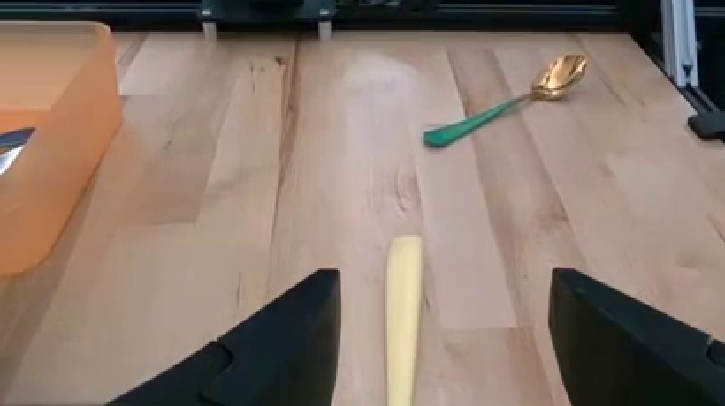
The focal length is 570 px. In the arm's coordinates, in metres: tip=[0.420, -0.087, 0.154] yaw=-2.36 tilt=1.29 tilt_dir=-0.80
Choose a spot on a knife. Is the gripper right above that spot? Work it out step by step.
Knife: pixel (400, 339)
Going straight down, the gripper lands: below the image
Gap right in the image ≈ -0.001 m
Gap up in the image ≈ 0.110 m
Image right, in the arm's axes = (cos(yaw), sin(yaw)) = (cos(-2.36), sin(-2.36)) = (-0.710, -0.704)
Image up, in the arm's axes = (-sin(yaw), cos(yaw)) = (0.704, -0.710)
Move = gap right * image right + gap up * image up = -0.001 * (-0.710, -0.704) + 0.110 * (0.704, -0.710) = (0.078, -0.077) m
New position = tip + move = (0.420, -0.087) + (0.078, -0.077) = (0.498, -0.164) m
Distance to move = sqrt(0.078^2 + (-0.077)^2) = 0.110 m
Lined up (within 0.02 m)? 0.110 >= 0.02, so no
